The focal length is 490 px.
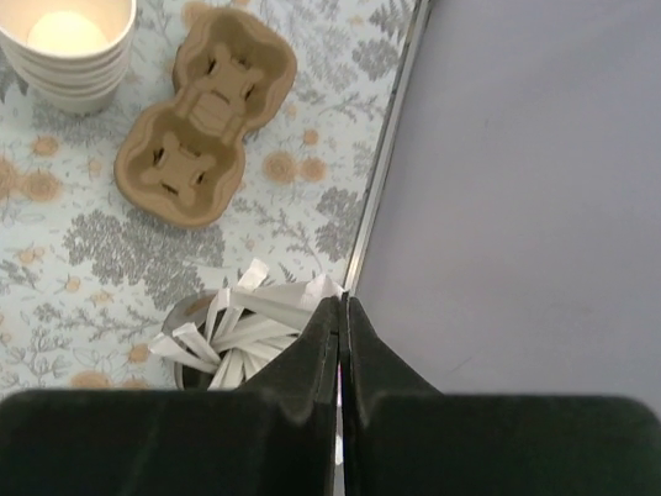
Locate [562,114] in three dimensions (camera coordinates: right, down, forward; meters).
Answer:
(0.196, -0.113, 0.400)

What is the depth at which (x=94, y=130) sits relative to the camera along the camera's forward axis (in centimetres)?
48.6

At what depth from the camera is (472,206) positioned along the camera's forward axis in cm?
47.0

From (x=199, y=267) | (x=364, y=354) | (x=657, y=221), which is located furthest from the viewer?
(x=199, y=267)

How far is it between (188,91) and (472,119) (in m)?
0.293

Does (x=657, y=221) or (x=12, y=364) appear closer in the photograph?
(x=657, y=221)

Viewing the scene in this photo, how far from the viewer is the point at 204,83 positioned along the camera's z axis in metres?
0.487

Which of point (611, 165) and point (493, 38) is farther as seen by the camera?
point (493, 38)

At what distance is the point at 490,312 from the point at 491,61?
0.930 ft

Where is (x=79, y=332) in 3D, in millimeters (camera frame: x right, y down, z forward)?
(-245, 82, 479)

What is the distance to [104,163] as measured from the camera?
0.490 meters

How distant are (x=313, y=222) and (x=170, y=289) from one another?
17.8 cm

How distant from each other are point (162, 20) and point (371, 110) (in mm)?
260

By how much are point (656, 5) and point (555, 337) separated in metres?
0.259

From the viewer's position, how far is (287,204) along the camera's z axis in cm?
56.7

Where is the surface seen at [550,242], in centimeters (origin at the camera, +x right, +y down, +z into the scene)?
(17.2, -0.4, 37.1)

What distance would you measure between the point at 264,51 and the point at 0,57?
0.244 meters

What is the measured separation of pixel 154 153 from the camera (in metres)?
0.471

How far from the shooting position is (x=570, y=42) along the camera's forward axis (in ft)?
1.374

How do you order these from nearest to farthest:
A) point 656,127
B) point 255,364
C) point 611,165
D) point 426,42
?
point 656,127
point 611,165
point 255,364
point 426,42

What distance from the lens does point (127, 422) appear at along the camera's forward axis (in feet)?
0.110

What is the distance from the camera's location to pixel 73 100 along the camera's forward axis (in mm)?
385

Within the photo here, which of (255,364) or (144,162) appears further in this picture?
(144,162)
